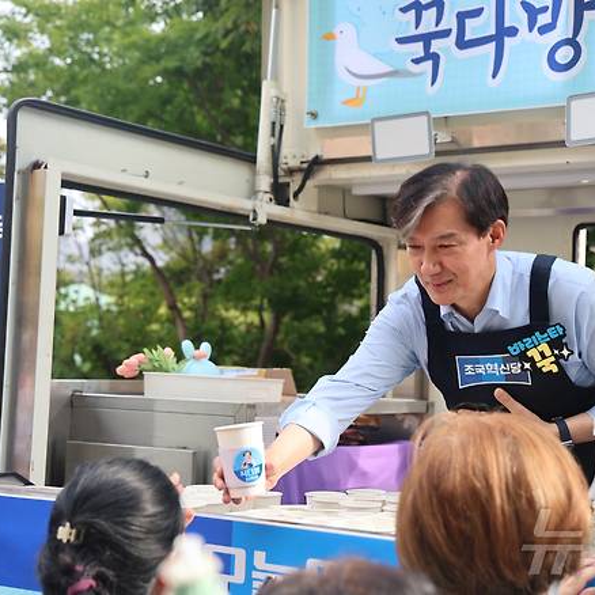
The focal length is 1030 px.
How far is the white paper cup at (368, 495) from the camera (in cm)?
223.6
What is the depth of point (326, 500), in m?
2.107
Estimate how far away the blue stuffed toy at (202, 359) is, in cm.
360.4
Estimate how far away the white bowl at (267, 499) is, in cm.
233.0
